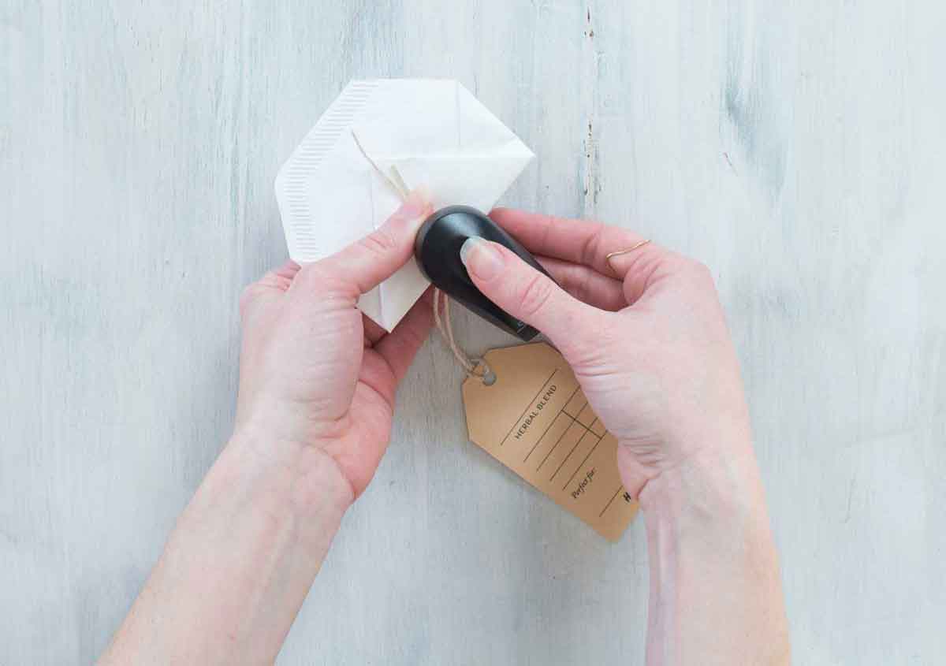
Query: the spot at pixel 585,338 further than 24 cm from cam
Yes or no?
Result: yes
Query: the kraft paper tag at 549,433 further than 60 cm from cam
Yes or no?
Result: no
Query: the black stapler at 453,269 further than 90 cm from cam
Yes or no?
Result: no
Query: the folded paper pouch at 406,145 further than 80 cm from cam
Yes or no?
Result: no
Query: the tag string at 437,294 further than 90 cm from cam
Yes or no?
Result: no
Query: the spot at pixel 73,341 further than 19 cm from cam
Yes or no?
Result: yes
